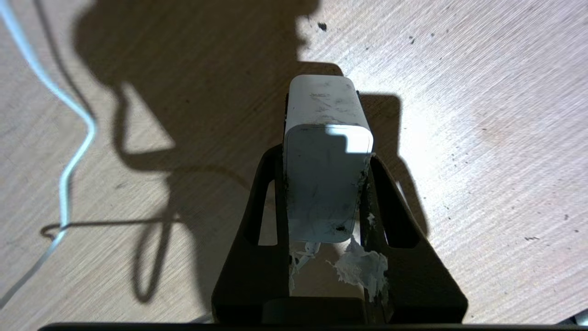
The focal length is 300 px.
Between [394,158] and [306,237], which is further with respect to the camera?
[394,158]

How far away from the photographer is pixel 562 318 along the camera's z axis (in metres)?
0.182

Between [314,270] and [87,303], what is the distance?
0.553ft

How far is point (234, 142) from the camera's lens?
0.555ft

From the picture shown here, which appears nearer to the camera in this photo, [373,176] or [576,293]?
[373,176]

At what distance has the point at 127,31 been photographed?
0.156 meters

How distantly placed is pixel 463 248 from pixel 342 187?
0.114m

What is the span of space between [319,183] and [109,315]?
0.672 feet

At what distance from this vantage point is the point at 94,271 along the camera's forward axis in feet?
0.672

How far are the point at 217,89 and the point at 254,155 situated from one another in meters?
0.041

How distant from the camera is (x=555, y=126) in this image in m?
0.151

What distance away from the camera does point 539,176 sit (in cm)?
15.9

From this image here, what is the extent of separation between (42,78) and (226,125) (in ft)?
0.358

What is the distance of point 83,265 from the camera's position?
0.670ft

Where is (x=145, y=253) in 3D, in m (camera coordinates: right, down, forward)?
(-0.098, 0.056, 0.197)

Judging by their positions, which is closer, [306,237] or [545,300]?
[306,237]

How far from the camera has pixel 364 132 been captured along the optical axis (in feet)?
0.319

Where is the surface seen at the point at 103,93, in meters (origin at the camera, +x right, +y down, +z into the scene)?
(-0.108, -0.043, 0.168)

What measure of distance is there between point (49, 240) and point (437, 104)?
259 millimetres

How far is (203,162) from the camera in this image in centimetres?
17.4

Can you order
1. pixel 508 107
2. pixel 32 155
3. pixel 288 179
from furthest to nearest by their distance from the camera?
pixel 32 155 → pixel 508 107 → pixel 288 179

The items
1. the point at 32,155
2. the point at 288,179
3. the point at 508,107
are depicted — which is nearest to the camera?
the point at 288,179

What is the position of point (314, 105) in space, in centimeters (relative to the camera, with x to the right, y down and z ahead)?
(0.8, -2.3, 10.8)
